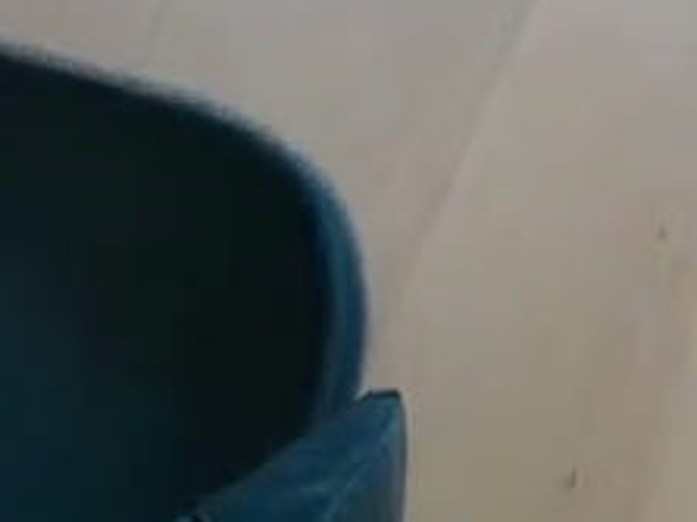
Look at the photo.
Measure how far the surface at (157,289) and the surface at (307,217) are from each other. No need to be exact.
1 in

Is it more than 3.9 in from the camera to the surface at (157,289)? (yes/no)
Yes

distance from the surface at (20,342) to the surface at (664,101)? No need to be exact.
5 in

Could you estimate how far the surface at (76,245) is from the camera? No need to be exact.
6 in

